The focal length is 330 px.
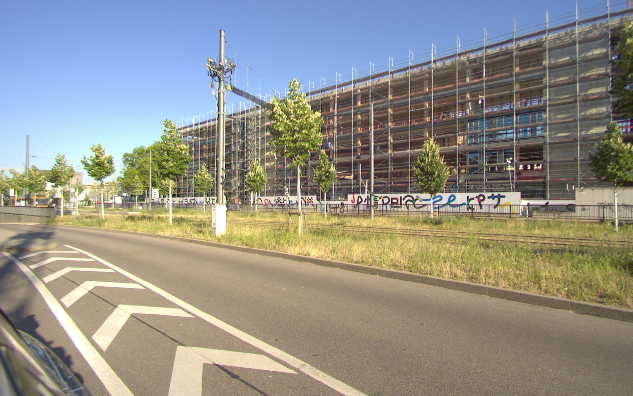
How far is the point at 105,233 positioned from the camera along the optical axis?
17201 millimetres

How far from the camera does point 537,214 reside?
32195 millimetres

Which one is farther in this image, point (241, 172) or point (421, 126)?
point (241, 172)

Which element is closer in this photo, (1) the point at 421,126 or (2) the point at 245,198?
(1) the point at 421,126

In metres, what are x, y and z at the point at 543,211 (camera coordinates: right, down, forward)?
(22.58, 1.36, 32.00)

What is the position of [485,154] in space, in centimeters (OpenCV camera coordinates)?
(2101, -495, 3970)

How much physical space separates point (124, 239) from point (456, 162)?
4472 centimetres

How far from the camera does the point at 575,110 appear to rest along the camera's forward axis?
116 feet

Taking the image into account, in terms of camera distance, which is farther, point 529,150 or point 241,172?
point 241,172

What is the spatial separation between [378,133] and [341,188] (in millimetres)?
9864

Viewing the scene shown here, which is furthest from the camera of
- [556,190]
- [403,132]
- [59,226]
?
[403,132]

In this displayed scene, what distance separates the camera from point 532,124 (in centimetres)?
3621

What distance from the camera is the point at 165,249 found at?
10.4 meters

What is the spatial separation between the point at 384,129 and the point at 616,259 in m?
41.9

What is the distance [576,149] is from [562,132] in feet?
7.32

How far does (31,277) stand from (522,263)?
10540mm

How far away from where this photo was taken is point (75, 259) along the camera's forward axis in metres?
8.91

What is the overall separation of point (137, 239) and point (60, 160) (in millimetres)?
24378

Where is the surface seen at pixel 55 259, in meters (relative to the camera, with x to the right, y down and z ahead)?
(-6.98, 1.65, 8.96)

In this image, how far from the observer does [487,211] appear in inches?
1341

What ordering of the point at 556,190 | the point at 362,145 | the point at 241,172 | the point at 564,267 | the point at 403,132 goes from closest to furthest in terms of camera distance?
the point at 564,267 → the point at 556,190 → the point at 403,132 → the point at 362,145 → the point at 241,172

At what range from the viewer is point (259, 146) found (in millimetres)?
66770

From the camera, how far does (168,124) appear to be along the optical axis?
19383 mm
